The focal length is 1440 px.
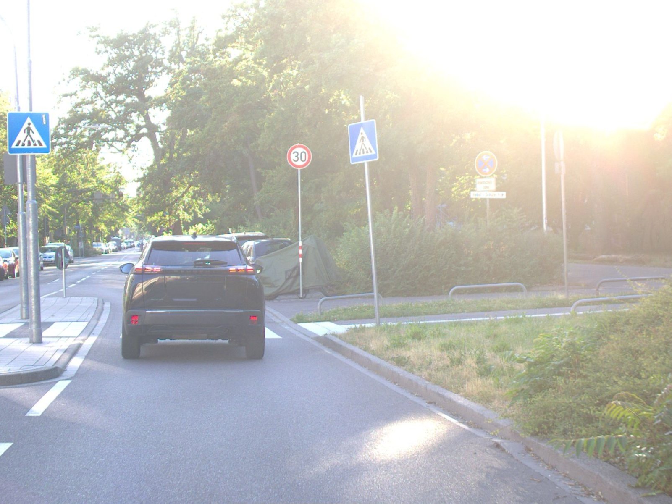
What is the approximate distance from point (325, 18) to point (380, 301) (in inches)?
379

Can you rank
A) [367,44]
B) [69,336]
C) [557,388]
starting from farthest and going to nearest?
[367,44] > [69,336] > [557,388]

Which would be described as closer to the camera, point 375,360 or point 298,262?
point 375,360

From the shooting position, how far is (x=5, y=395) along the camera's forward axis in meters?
12.9

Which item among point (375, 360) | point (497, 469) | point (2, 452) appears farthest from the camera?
point (375, 360)

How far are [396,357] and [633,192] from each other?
50416mm

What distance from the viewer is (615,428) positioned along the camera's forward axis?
891 cm

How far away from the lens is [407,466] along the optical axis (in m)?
9.12

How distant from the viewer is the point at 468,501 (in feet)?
26.2

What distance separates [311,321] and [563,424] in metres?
16.6

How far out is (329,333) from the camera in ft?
74.8

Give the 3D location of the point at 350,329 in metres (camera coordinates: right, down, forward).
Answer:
(0.23, 1.20, 22.46)

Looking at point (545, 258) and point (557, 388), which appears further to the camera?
point (545, 258)

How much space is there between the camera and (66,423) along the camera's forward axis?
444 inches

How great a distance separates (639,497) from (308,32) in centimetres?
2904

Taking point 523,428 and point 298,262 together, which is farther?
point 298,262

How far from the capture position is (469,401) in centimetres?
1198

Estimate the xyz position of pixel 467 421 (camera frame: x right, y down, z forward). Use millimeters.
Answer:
(1049, 1341, 11504)

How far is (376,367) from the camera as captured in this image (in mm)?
16482

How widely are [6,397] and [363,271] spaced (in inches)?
874

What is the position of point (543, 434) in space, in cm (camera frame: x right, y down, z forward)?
(137, 120, 953)

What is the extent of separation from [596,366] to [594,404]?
88 cm

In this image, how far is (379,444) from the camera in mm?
9992
